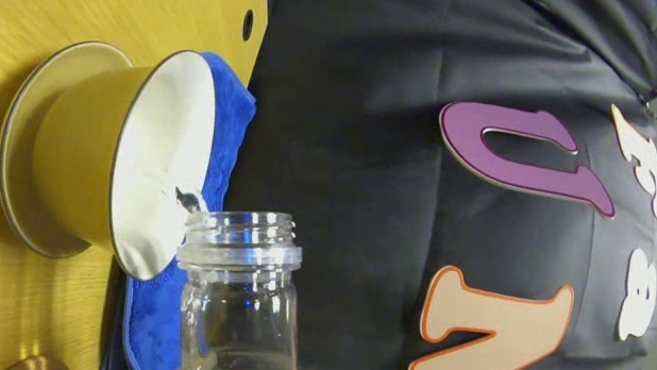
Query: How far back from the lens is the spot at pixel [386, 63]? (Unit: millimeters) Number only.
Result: 546
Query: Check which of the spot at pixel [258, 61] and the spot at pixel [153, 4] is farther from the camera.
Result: spot at pixel [258, 61]
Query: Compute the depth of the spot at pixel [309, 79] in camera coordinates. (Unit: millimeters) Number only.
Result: 554
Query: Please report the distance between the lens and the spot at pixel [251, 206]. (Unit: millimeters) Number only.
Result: 474
